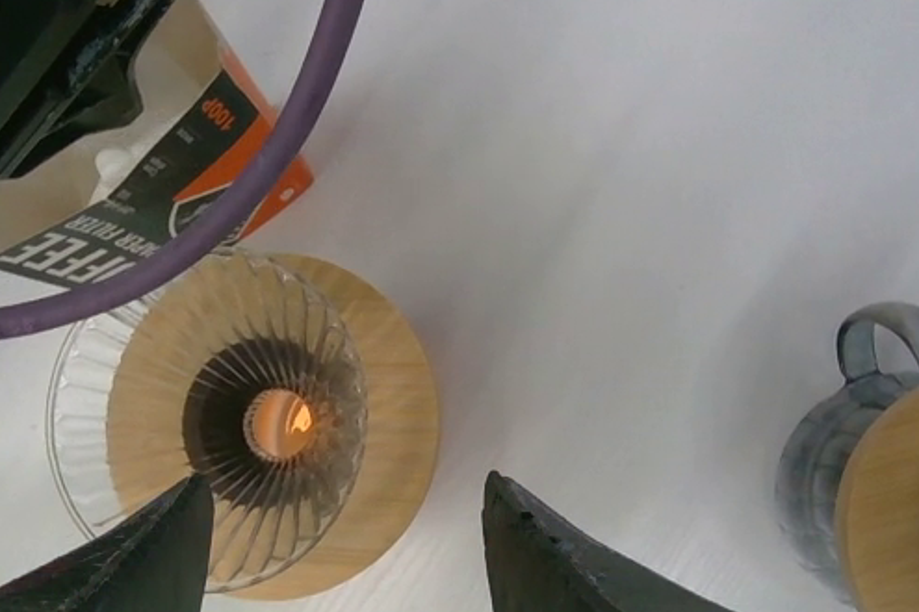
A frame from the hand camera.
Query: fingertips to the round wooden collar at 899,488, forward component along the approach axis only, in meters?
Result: The round wooden collar at 899,488 is 0.048 m ahead.
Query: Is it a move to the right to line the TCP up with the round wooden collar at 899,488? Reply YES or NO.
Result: YES
